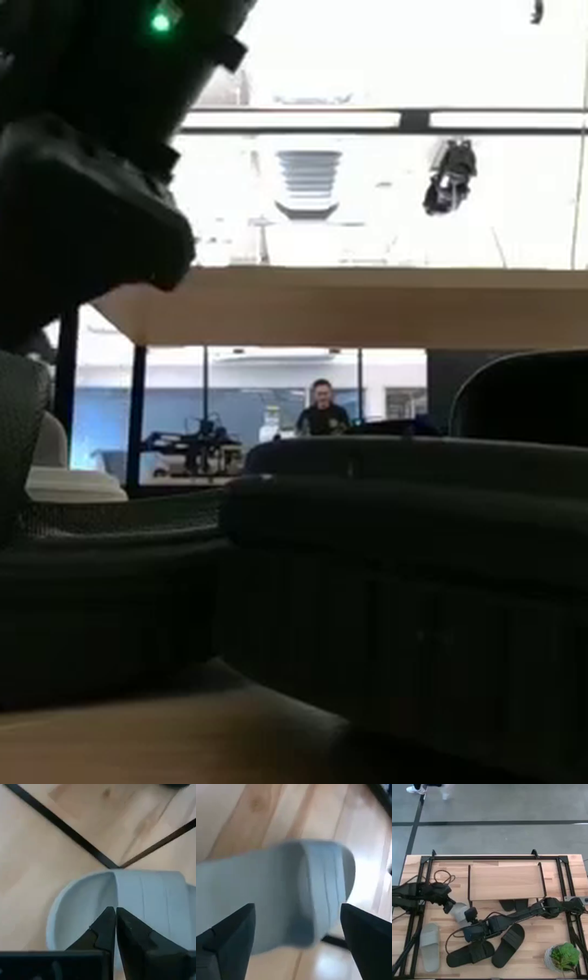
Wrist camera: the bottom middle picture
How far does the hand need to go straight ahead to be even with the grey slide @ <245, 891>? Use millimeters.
The grey slide @ <245, 891>: 72 mm.
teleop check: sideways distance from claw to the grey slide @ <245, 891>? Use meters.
Maybe 0.049 m left.
